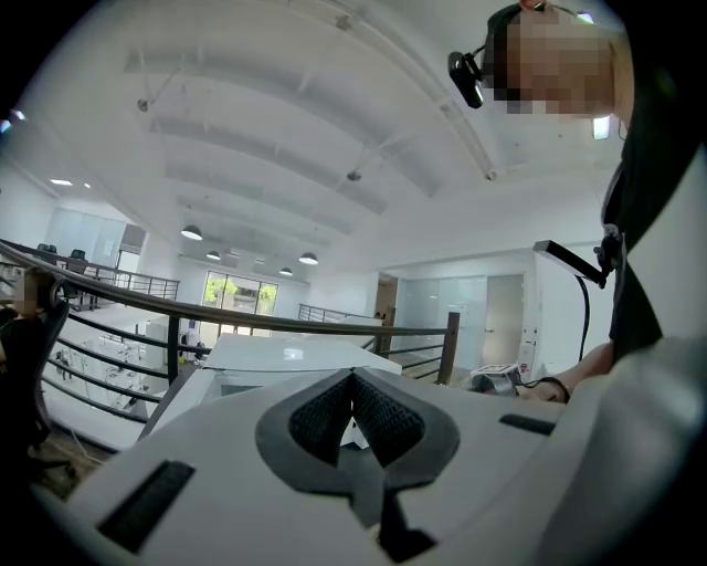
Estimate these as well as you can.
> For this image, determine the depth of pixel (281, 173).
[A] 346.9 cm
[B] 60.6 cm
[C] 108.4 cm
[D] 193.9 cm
[A]
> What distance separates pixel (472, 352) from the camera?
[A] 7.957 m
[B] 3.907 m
[B]
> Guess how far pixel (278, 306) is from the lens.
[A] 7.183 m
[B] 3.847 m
[A]
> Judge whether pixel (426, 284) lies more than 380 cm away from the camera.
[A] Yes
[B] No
[A]
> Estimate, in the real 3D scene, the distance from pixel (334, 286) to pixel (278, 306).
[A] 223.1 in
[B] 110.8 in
[B]
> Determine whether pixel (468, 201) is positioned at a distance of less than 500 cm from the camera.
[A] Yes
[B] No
[A]
